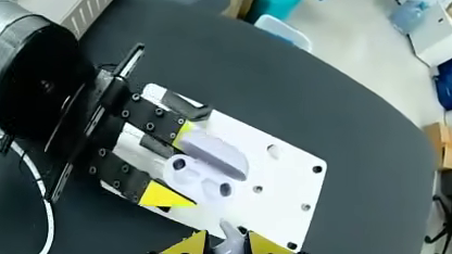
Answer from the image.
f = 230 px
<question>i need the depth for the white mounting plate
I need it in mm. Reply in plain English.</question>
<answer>That's 314 mm.</answer>
